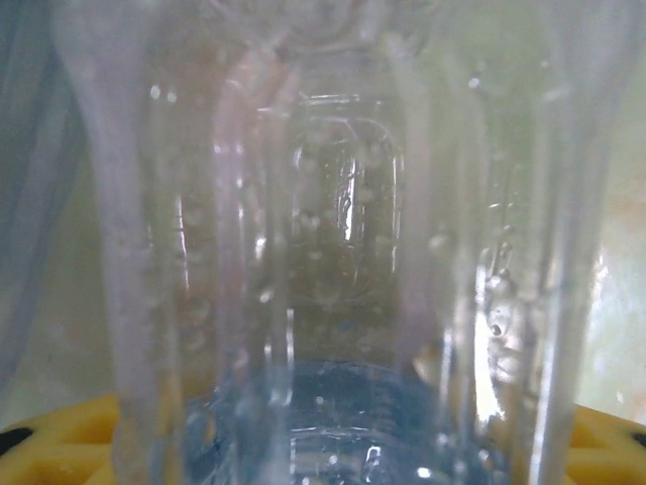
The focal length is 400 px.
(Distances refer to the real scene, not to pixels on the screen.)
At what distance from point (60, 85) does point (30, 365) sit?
2.62 inches

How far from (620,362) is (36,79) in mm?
154

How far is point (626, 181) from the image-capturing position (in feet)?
0.30

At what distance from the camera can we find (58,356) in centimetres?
9.5

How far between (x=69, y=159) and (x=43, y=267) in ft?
0.09

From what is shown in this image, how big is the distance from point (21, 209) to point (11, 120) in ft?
0.07

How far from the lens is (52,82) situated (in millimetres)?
86

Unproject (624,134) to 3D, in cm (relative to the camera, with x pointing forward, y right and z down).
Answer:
(9.1, 7.0, -2.5)

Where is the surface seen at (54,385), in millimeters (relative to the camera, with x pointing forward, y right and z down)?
(97, -66, 35)

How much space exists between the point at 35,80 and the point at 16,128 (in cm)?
1.2

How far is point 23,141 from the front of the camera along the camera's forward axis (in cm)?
8.8

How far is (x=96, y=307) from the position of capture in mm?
94

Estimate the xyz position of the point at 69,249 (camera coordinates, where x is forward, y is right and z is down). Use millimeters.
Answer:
(92, -59, 2)

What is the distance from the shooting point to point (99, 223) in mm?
91

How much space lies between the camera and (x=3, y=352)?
95 millimetres

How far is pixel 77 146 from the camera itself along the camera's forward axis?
0.290ft

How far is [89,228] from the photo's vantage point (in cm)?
9.1
